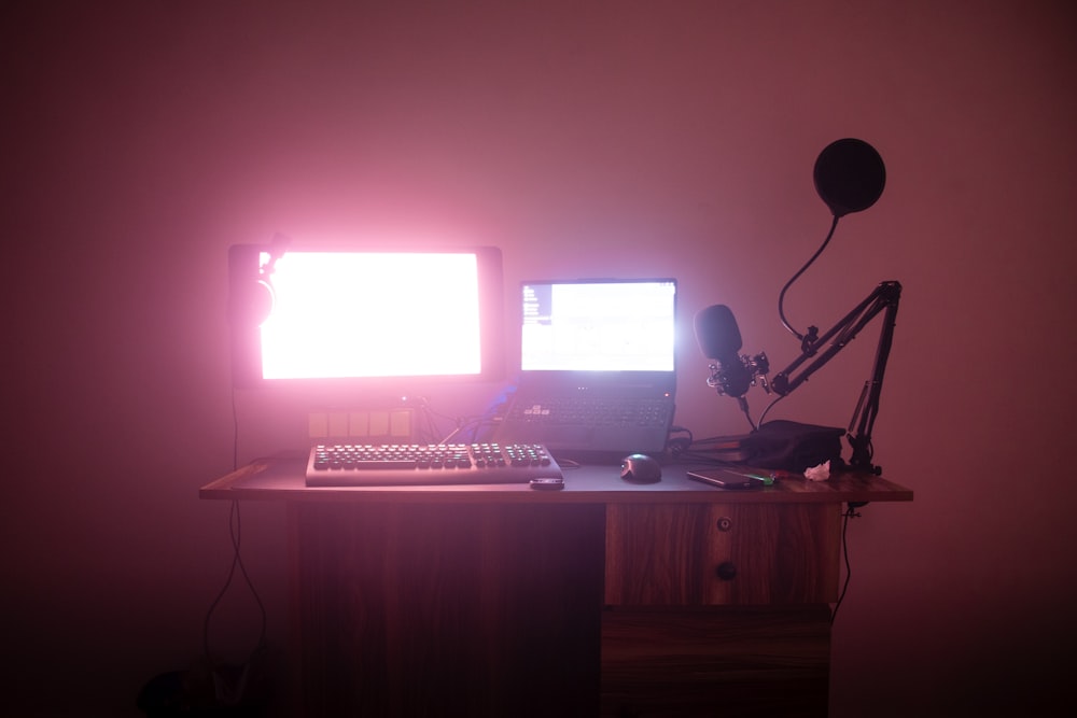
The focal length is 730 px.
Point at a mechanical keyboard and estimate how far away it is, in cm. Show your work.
Location: (427, 464)
Edge pixels: (308, 466), (556, 462)
Apparent span = √((556 − 308)² + (466 − 462)²) = 248 px
Real span ≈ 41.2 cm
Depth = focal length × real span ÷ apparent span = 730 × 41.2 ÷ 248 = 121.3 cm
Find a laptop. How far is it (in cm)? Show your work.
Location: (596, 368)
Edge pixels: (565, 456), (624, 280)
Apparent span = √((624 − 565)² + (456 − 280)²) = 186 px
Real span ≈ 38.7 cm
Depth = focal length × real span ÷ apparent span = 730 × 38.7 ÷ 186 = 151.9 cm
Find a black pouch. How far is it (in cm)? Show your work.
Location: (793, 446)
Edge pixels: (745, 447), (840, 444)
Apparent span = √((840 − 745)² + (447 − 444)²) = 95 px
Real span ≈ 16.5 cm
Depth = focal length × real span ÷ apparent span = 730 × 16.5 ÷ 95 = 126.8 cm
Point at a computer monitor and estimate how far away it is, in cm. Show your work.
Location: (364, 318)
Edge pixels: (231, 318), (502, 315)
Apparent span = √((502 − 231)² + (318 − 315)²) = 271 px
Real span ≈ 54.4 cm
Depth = focal length × real span ÷ apparent span = 730 × 54.4 ÷ 271 = 146.5 cm
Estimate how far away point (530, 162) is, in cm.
162.3
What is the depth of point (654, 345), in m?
1.511
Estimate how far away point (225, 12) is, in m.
1.594
